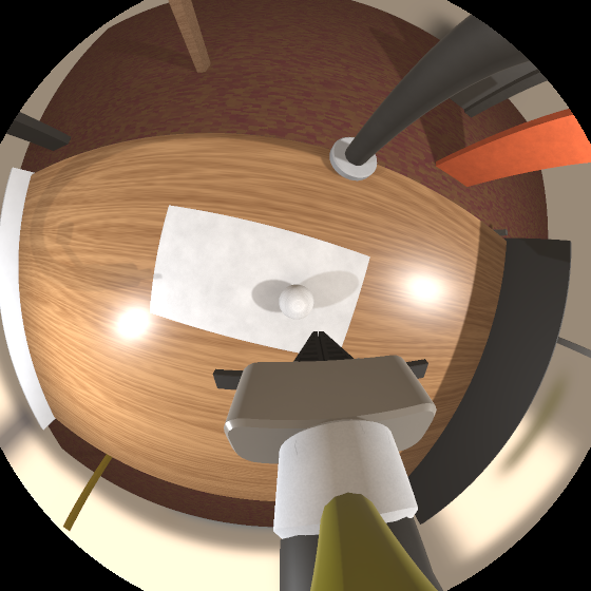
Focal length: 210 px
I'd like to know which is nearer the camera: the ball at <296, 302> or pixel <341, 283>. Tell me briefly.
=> The ball at <296, 302>.
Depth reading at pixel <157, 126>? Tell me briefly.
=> Roughly 94 centimeters from the viewpoint.
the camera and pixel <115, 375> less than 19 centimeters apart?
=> No.
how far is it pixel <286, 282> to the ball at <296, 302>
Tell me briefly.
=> It comes to 6 centimeters.
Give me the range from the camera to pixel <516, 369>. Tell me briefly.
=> About 31 centimeters from the camera.
